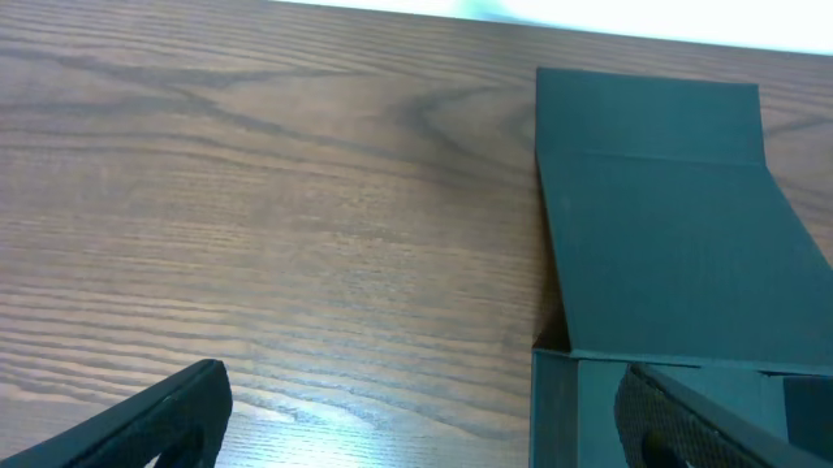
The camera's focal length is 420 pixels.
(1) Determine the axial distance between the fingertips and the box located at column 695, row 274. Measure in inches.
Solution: Roughly 7.0 in.
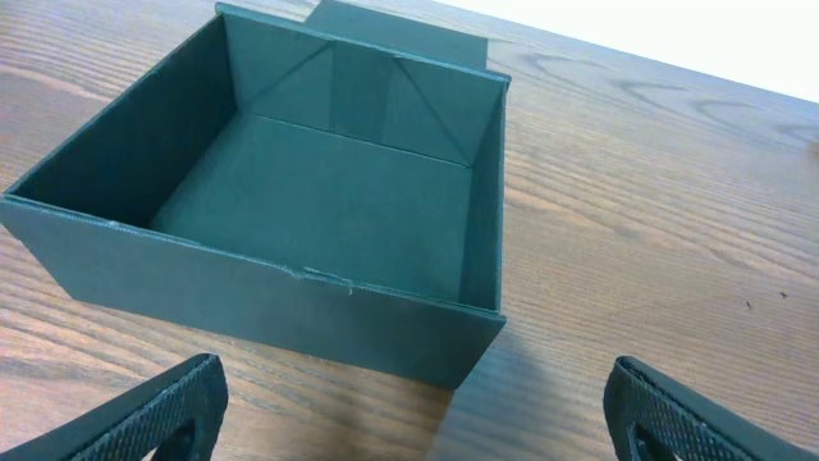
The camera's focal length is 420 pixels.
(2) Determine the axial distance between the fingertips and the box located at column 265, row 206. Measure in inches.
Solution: Roughly 7.1 in.
